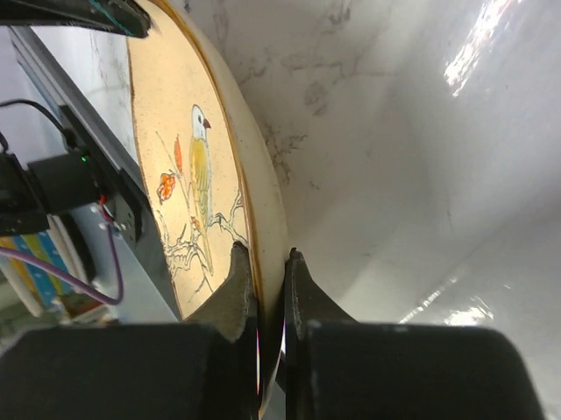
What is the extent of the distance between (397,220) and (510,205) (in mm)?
38

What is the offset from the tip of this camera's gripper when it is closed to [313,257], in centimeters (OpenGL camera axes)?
(1.9, -0.3, -2.5)

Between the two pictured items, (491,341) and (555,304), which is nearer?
(491,341)

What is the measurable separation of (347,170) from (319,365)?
0.362ft

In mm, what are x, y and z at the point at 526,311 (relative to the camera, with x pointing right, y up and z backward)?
(77, -31, -105)

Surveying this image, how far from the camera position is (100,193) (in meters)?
0.385

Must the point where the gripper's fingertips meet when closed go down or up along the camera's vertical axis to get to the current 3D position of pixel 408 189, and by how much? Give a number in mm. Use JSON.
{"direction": "up", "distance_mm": 28}

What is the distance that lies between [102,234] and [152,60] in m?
0.430

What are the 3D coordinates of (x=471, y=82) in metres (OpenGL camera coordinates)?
(0.053, 0.035, -0.094)

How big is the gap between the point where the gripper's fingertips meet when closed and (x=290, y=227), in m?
0.032

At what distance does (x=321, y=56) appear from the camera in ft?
0.414

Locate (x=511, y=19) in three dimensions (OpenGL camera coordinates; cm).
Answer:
(5.7, 4.7, -8.2)

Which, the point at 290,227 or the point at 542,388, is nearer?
the point at 542,388

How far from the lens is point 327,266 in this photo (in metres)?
0.168

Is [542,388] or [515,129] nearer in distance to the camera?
[515,129]

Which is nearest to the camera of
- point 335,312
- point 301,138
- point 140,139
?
point 335,312

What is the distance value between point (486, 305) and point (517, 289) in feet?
0.042

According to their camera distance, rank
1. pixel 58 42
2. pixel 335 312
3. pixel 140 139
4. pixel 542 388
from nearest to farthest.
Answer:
pixel 335 312, pixel 542 388, pixel 140 139, pixel 58 42

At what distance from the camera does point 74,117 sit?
39.5cm

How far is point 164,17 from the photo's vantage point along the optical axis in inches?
5.34

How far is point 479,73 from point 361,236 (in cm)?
7.4

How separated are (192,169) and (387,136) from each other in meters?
0.106

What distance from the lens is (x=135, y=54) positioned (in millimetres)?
183

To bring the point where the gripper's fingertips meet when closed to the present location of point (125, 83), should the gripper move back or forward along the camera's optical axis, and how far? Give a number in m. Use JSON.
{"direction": "forward", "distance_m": 0.118}

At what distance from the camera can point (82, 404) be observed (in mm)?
30

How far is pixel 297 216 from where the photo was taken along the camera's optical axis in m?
0.170

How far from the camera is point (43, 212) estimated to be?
34.2cm
